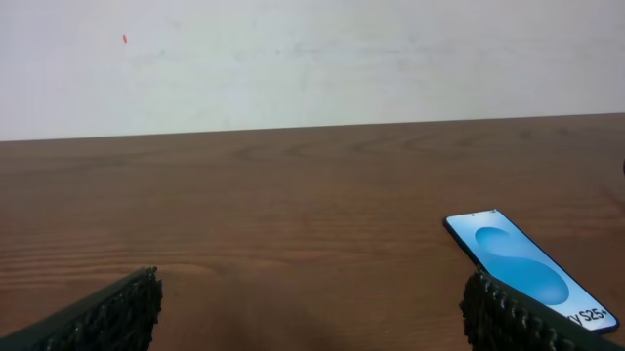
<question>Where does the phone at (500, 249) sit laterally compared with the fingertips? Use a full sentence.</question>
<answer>Measured left/right from the fingertips, the phone at (500, 249) sits 19.3 cm to the right.</answer>
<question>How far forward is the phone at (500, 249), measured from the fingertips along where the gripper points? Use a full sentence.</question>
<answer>Depth-wise, along the approach, the phone at (500, 249) lies in front of the fingers by 19.1 cm.</answer>
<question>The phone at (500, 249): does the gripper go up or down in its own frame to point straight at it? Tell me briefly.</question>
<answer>The gripper should go down.</answer>
